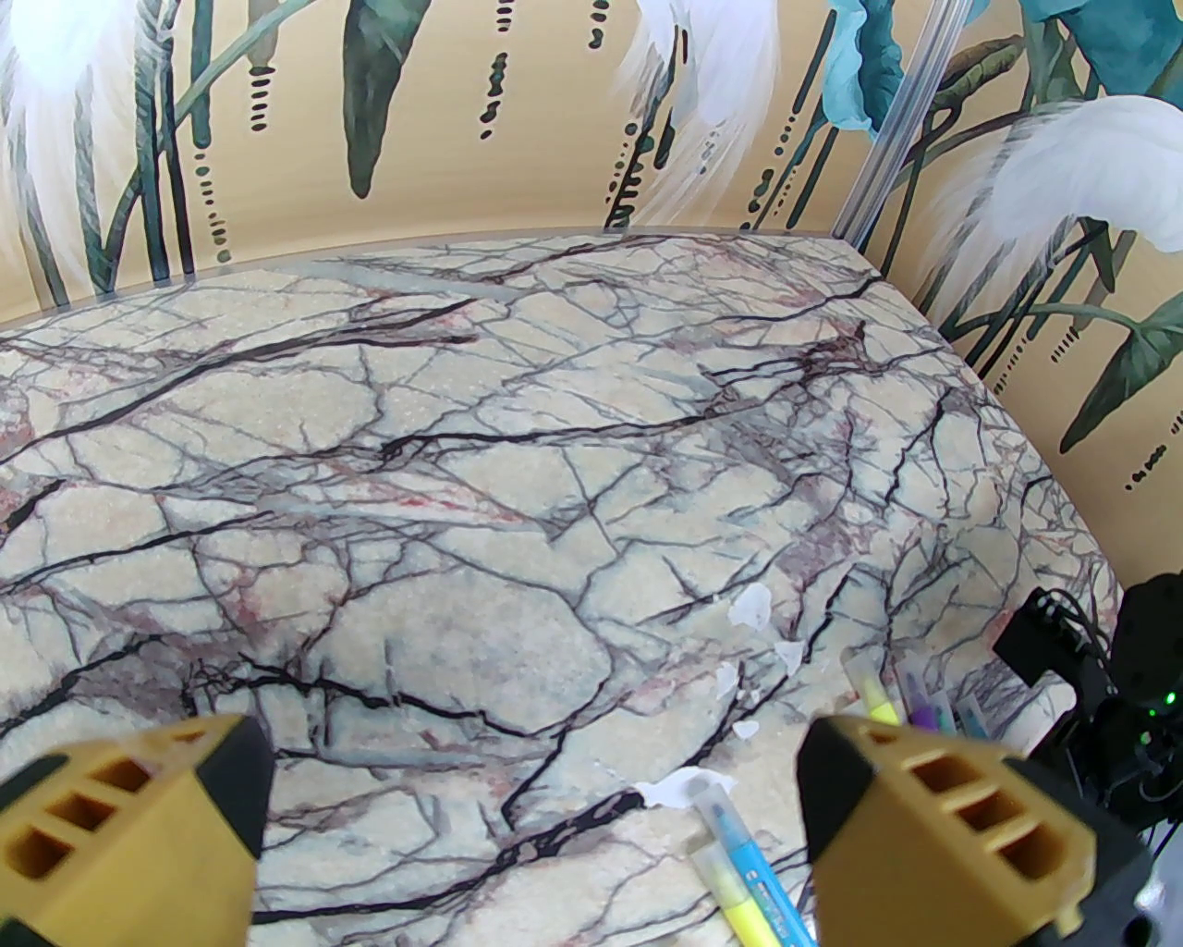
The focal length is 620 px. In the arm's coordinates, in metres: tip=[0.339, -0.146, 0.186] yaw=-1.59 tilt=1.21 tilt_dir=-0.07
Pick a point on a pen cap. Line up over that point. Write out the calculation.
Pen cap: pixel (713, 863)
Spot straight below the gripper: (443, 839)
Error right in the picture ≈ 0.121 m
Error up in the picture ≈ -0.019 m
Picture right, in the arm's axes = (cos(yaw), sin(yaw)) = (cos(-1.59), sin(-1.59)) = (-0.019, -1.000)
Picture up, in the arm's axes = (-sin(yaw), cos(yaw)) = (1.000, -0.019)
Move = error right · picture right + error up · picture up = 0.121 · (-0.019, -1.000) + (-0.019) · (1.000, -0.019) = (-0.021, -0.121) m
New position = tip + move = (0.339, -0.146) + (-0.021, -0.121) = (0.318, -0.267) m
Length of the move = √((-0.021)² + (-0.121)²) = 0.123 m
Lined up before the move (within 0.02 m)? 0.123 ≥ 0.02, so no
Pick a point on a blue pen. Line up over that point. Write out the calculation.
Blue pen: pixel (713, 804)
Spot straight below the gripper: (443, 839)
Error right in the picture ≈ 0.123 m
Error up in the picture ≈ 0.011 m
Picture right, in the arm's axes = (cos(yaw), sin(yaw)) = (cos(-1.59), sin(-1.59)) = (-0.019, -1.000)
Picture up, in the arm's axes = (-sin(yaw), cos(yaw)) = (1.000, -0.019)
Move = error right · picture right + error up · picture up = 0.123 · (-0.019, -1.000) + 0.011 · (1.000, -0.019) = (0.009, -0.123) m
New position = tip + move = (0.339, -0.146) + (0.009, -0.123) = (0.348, -0.269) m
Length of the move = √(0.009² + (-0.123)²) = 0.123 m
Lined up before the move (within 0.02 m)? 0.123 ≥ 0.02, so no
